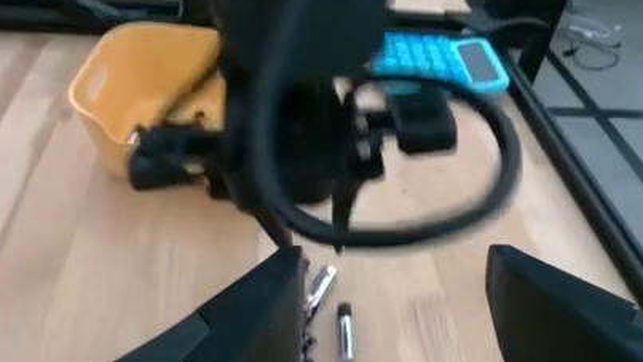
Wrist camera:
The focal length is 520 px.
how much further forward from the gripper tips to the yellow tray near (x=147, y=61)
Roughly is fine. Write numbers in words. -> Four hundred three millimetres
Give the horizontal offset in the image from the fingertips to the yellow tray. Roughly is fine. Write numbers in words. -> Two hundred millimetres left
